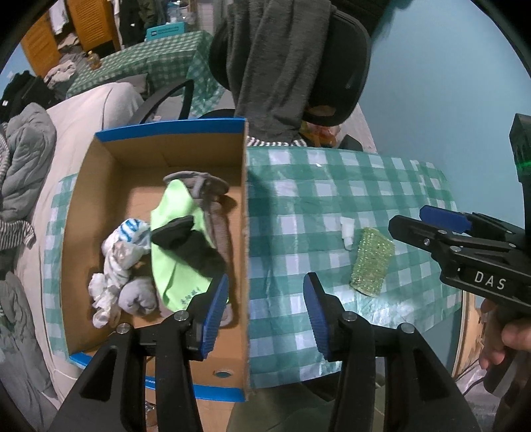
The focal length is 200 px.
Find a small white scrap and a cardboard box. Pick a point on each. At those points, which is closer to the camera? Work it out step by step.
Small white scrap: pixel (348, 230), depth ≈ 30.2 cm
Cardboard box: pixel (244, 232), depth ≈ 18.9 cm
Compare the depths: 18.9 < 30.2
Closer to the camera: cardboard box
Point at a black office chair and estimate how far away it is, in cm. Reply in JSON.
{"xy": [348, 59], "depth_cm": 35.3}
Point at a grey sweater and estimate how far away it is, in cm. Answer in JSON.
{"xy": [282, 66], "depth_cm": 43.4}
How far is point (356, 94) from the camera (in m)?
0.399
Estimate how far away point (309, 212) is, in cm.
31.8
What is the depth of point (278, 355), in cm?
25.5
